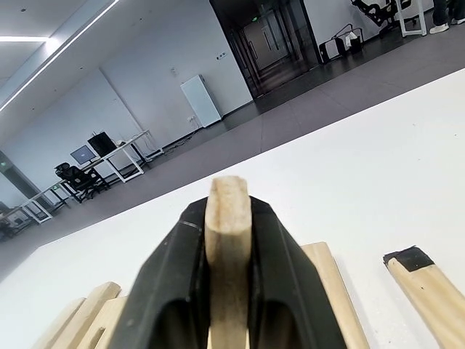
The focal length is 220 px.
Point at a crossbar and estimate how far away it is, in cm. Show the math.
Location: (227, 240)
Endpoints: (208, 262), (248, 262)
Span in the image = 248 - 208 = 40 px
Real span ≈ 1.2 cm
Distance from the camera = focal length × real span / span in the image = 220 × 1.2 / 40 = 6.6 cm
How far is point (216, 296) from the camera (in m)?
0.065
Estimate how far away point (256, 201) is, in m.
0.081
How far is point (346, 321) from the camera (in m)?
0.130
